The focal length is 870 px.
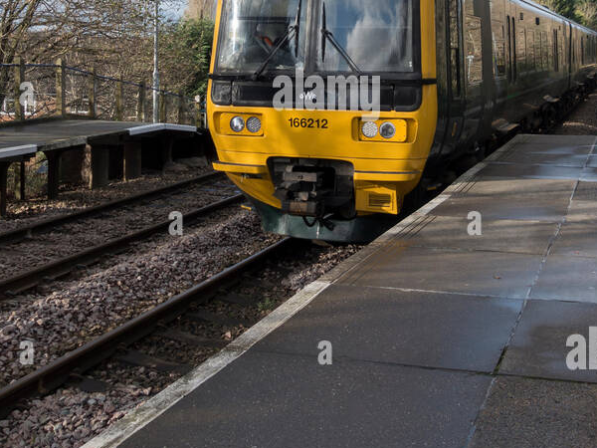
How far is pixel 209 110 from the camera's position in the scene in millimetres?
9671

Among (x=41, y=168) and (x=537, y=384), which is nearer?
(x=537, y=384)

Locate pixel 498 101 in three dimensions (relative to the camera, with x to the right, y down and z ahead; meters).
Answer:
(3.00, -1.84, 12.89)

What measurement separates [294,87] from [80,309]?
3161mm

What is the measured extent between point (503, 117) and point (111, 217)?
624 centimetres

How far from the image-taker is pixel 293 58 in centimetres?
909

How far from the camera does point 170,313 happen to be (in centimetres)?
753

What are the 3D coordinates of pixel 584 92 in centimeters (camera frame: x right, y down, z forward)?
(1137, -523, 3409)

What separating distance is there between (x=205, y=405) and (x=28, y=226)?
691 cm

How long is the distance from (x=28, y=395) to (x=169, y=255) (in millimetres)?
3828

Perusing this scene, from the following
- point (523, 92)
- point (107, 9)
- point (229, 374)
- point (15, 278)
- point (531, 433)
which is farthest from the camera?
point (107, 9)

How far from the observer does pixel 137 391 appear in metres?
6.03

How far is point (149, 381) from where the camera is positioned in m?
6.30

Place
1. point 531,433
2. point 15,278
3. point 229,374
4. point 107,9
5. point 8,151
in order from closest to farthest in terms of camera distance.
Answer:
1. point 531,433
2. point 229,374
3. point 15,278
4. point 8,151
5. point 107,9

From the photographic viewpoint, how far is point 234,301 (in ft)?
27.1

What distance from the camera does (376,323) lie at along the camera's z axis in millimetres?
5855

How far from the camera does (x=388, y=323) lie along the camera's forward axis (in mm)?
5853

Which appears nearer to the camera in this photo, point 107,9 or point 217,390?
point 217,390

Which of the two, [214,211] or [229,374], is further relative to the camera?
[214,211]

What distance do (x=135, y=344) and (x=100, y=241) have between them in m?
3.93

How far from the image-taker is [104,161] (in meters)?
14.8

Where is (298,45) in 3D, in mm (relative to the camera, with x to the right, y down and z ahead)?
(5, -1876, 9063)

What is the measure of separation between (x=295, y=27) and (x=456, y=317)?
4.27 meters
